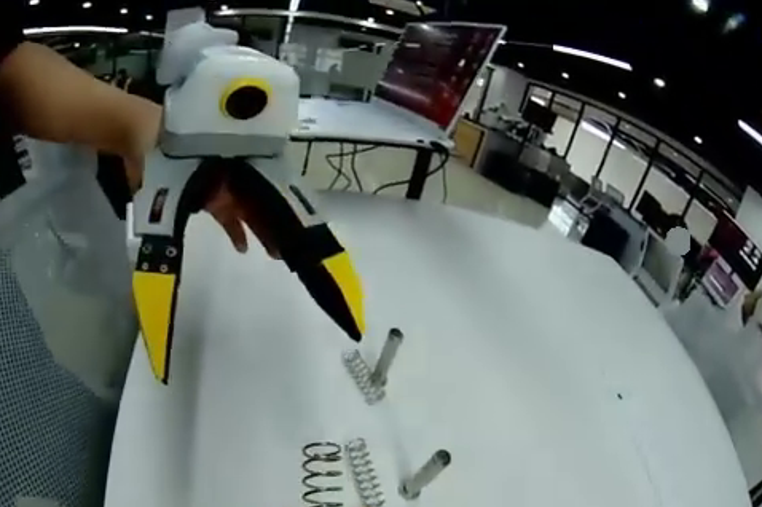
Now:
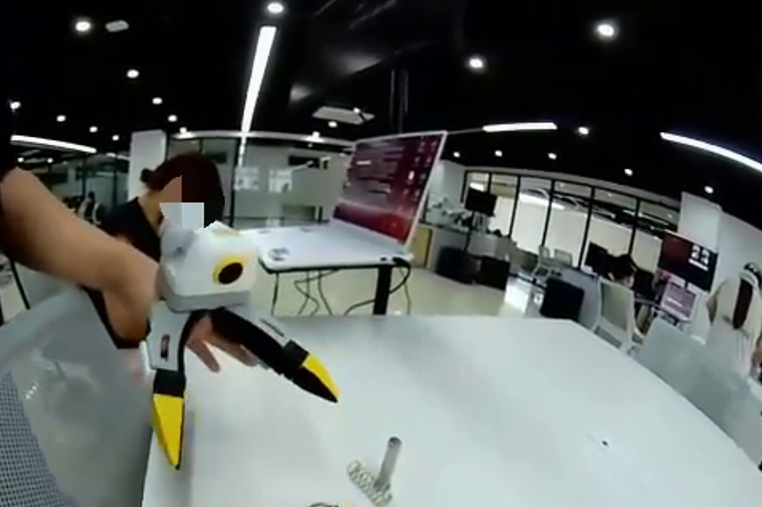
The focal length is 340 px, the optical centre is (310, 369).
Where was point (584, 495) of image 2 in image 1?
[584, 440]
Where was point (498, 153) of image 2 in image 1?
[565, 75]
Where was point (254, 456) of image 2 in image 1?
[251, 326]
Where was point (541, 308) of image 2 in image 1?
[583, 237]
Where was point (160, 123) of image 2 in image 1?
[198, 1]
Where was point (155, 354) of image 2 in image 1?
[142, 216]
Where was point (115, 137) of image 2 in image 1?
[149, 17]
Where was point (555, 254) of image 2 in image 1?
[607, 189]
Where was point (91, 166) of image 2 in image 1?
[123, 45]
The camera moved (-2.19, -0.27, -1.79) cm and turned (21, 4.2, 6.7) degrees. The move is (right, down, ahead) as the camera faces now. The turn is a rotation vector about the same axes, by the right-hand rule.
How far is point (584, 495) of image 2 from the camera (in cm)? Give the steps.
In image 1: (584, 440)
Lens distortion: too large to triangulate
Depth by eye ≈ 27.7 cm
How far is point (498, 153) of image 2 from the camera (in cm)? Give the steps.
In image 1: (565, 75)
Lens distortion: too large to triangulate
Depth by eye ≈ 450.6 cm
